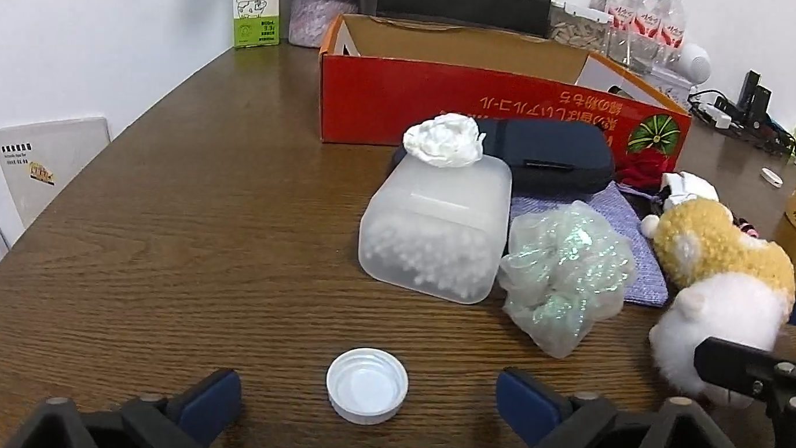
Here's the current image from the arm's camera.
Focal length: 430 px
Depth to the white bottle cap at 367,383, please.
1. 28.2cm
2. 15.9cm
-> 2.
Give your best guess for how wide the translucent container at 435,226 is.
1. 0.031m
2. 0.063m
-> 2.
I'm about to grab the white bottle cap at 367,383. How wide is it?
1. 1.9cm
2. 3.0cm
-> 2.
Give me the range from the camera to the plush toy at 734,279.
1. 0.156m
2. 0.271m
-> 1.
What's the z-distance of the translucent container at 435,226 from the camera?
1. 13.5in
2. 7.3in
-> 2.
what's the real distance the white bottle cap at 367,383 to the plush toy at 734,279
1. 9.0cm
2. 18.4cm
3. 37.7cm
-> 2.
